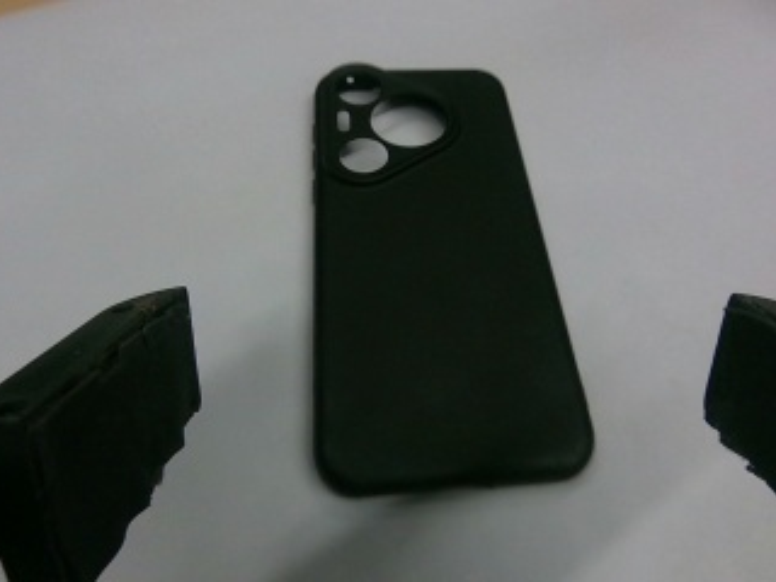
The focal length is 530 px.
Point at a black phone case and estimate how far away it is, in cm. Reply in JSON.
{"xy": [440, 277], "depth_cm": 17.0}
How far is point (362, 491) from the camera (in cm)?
14.0
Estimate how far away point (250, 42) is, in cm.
23.6
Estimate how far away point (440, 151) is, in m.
0.197
